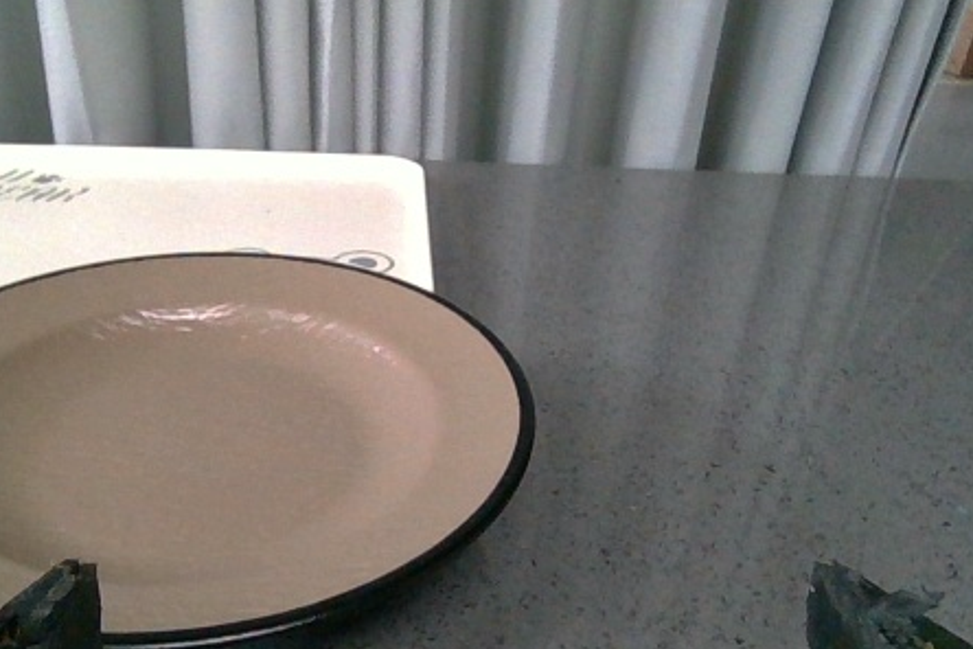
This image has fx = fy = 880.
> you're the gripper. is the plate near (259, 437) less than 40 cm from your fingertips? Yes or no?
yes
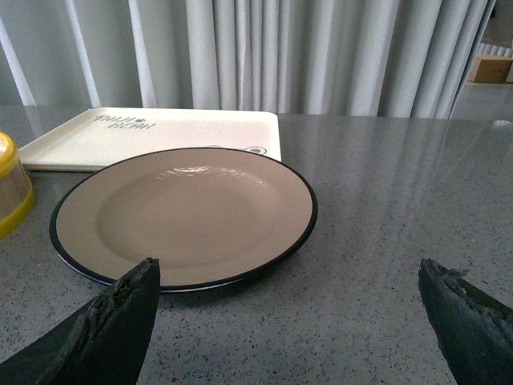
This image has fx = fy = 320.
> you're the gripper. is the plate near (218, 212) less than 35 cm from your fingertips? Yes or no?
yes
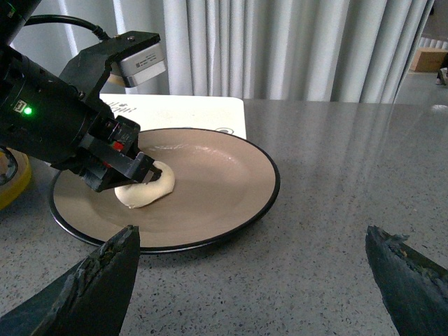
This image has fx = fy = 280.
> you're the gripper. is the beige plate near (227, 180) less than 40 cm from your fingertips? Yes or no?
yes
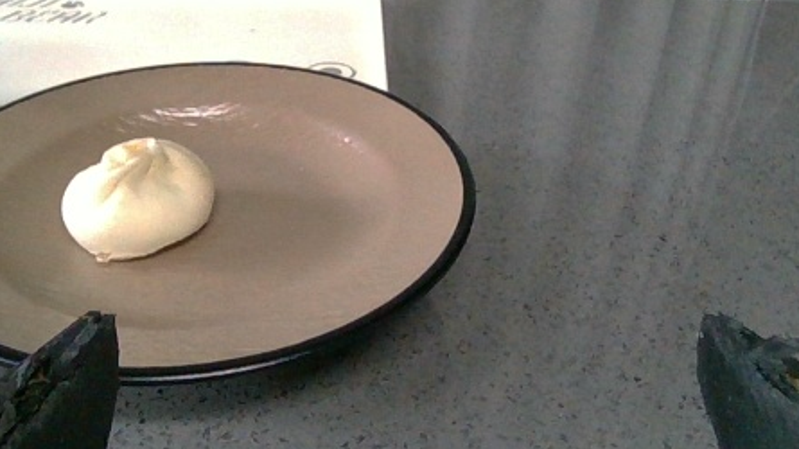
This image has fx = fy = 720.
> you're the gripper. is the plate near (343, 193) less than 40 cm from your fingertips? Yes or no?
yes
